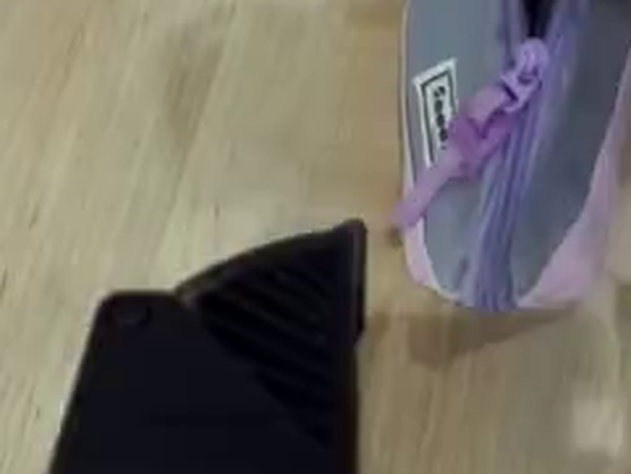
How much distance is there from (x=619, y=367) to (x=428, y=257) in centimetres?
8.5

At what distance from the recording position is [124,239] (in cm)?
37.6

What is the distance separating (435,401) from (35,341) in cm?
15.4

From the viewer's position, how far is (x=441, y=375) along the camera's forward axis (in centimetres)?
35.7

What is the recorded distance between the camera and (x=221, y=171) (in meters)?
0.378

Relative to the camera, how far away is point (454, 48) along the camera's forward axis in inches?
12.08

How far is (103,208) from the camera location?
37.9 centimetres

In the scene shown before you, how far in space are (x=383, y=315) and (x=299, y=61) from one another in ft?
0.354

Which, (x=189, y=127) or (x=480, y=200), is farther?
(x=189, y=127)

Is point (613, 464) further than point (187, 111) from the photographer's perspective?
No

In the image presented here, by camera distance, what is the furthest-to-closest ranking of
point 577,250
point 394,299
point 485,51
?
1. point 394,299
2. point 577,250
3. point 485,51

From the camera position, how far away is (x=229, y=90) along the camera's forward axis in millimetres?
384

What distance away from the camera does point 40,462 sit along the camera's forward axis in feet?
1.191

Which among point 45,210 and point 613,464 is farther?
point 45,210

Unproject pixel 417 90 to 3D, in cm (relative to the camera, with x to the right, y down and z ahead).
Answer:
(3.5, -5.1, 32.6)

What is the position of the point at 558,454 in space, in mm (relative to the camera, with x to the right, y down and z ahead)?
(89, 79, 348)

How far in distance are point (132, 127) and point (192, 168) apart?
0.030 m

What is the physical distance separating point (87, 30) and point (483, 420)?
221 millimetres

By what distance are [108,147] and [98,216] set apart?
2.8cm

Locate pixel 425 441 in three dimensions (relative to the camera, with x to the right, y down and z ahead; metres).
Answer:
(0.041, 0.075, 0.353)

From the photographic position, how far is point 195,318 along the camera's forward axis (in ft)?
0.510

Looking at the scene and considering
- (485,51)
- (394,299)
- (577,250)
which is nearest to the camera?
(485,51)

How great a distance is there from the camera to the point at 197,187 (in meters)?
0.377
